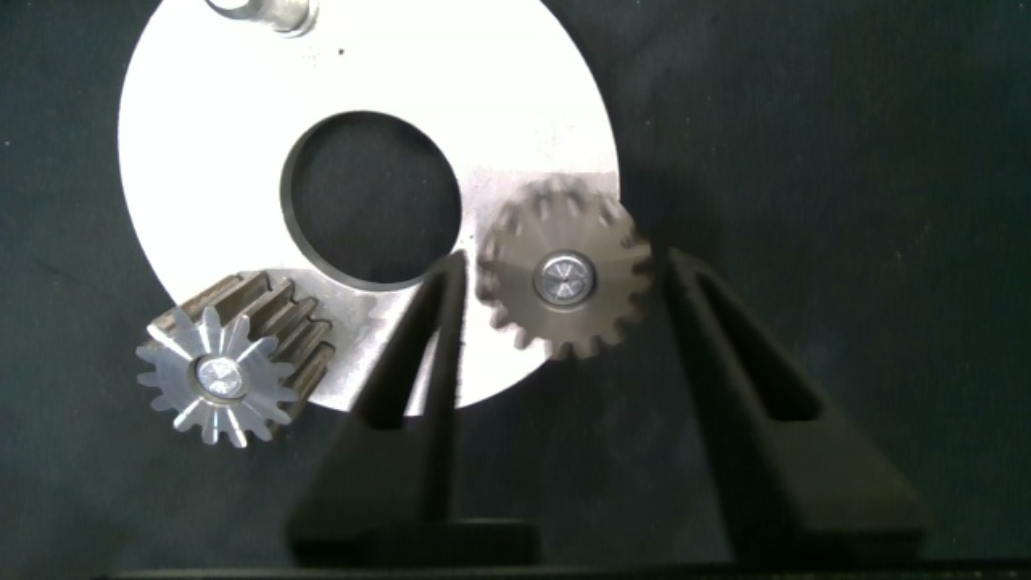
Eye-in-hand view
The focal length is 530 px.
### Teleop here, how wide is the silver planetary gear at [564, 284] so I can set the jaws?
4.0 cm

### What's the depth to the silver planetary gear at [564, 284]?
11.9 cm

